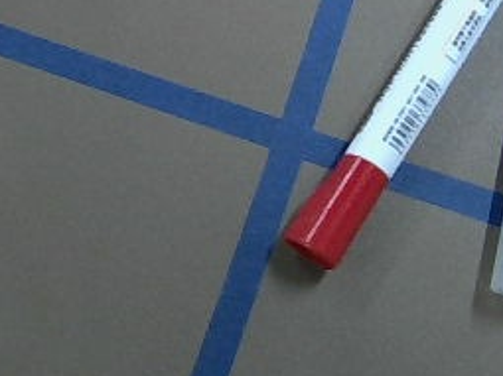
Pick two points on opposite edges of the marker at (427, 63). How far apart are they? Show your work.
Physical span: about 1.4 cm
Edge pixels: (409, 51), (450, 78)
Span in pixels = sqrt((450 - 409)^2 + (78 - 51)^2) = 49 px
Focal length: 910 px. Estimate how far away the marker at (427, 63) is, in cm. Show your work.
Depth = focal length * physical span / span in pixels = 910 * 1.4 / 49 = 26.0 cm
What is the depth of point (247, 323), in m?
0.260
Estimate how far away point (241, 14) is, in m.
0.287
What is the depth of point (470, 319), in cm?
25.8
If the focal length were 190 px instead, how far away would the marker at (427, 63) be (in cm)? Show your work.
Depth = focal length * physical span / span in pixels = 190 * 1.4 / 49 = 5.4 cm
